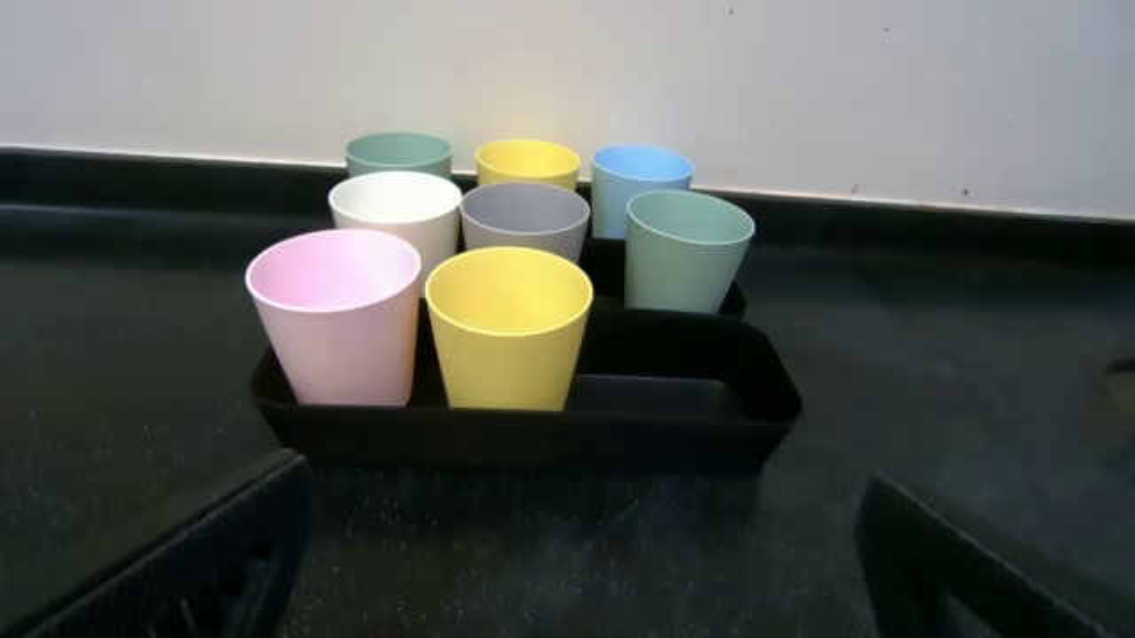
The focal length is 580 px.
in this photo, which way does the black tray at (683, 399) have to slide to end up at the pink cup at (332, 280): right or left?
left

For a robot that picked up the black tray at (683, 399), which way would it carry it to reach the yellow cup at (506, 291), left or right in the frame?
left

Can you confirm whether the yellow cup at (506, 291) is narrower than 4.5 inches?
yes

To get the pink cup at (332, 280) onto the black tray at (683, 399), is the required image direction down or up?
down

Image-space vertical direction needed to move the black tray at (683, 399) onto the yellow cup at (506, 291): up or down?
up

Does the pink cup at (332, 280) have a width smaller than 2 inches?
no

